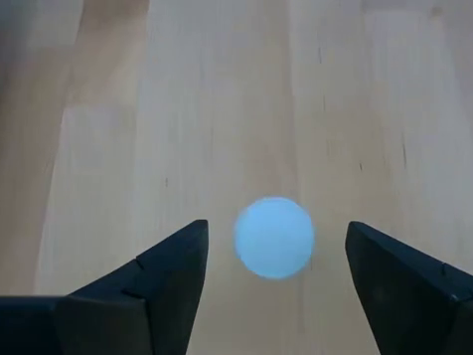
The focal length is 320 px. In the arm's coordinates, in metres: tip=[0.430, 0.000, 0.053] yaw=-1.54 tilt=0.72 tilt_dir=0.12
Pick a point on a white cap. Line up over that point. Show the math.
White cap: pixel (272, 238)
Spot straight below the gripper: (280, 238)
Gap right in the picture ~ -0.002 m
Gap up in the picture ~ -0.001 m
Picture right, in the arm's axes = (cos(yaw), sin(yaw)) = (cos(-1.54), sin(-1.54)) = (0.031, -1.000)
Picture up, in the arm's axes = (-sin(yaw), cos(yaw)) = (1.000, 0.031)
Move = gap right * picture right + gap up * picture up = -0.002 * (0.031, -1.000) + (-0.001) * (1.000, 0.031) = (-0.001, 0.002) m
New position = tip + move = (0.430, 0.000) + (-0.001, 0.002) = (0.429, 0.002) m
Length of the move = sqrt((-0.001)**2 + 0.002**2) = 0.002 m
Lined up already (within 0.02 m)? 0.002 < 0.02, so yes
